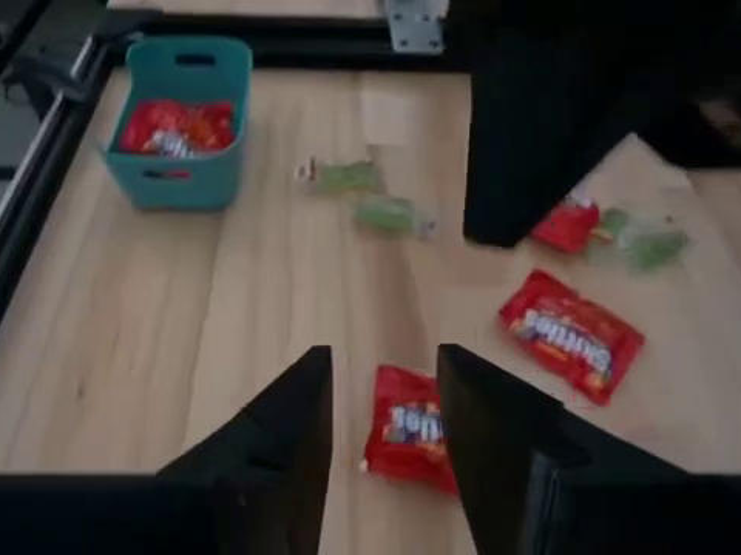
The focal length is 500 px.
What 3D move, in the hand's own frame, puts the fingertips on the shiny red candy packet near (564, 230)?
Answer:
15.8 centimetres right; 3.3 centimetres down; 25.8 centimetres forward.
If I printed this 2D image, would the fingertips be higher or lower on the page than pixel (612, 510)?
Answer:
Higher.
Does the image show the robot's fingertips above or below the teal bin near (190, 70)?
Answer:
Below.
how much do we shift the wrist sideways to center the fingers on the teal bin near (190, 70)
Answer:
13.4 centimetres left.
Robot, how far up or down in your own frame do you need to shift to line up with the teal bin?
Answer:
8.1 centimetres up.
